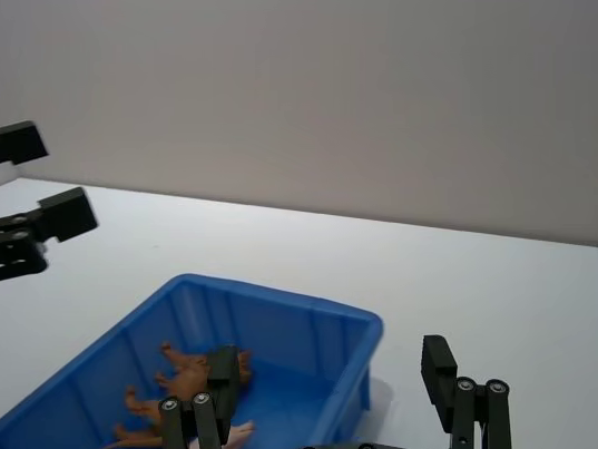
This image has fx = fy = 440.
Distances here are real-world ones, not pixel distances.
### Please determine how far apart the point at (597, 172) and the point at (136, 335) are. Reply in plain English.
Around 46 cm, point to point.

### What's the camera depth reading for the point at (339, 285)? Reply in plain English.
About 45 cm.

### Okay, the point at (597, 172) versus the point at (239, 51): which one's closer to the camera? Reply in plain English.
Pretty sure it's the point at (597, 172).

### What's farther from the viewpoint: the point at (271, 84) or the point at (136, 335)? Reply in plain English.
The point at (271, 84) is further.

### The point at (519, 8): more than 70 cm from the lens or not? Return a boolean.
False

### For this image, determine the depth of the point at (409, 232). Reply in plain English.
Around 53 cm.

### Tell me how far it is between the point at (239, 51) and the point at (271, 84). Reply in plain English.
My estimate is 5 cm.

